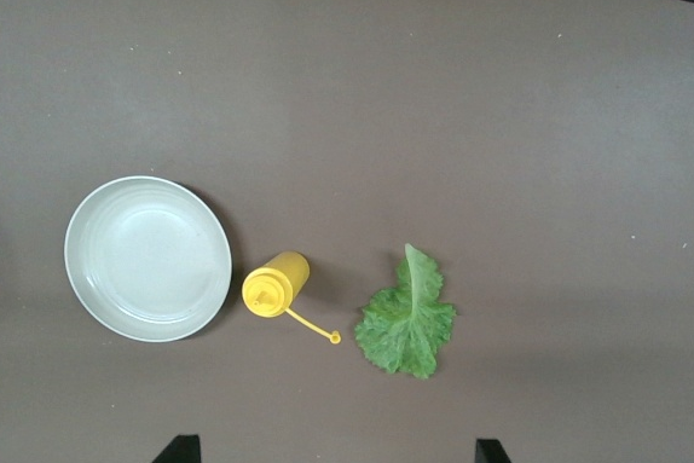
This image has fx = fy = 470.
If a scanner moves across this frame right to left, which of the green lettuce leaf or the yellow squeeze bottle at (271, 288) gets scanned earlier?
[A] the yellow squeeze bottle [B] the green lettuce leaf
[B] the green lettuce leaf

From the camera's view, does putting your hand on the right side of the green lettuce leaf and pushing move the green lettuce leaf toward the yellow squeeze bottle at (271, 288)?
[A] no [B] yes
[B] yes

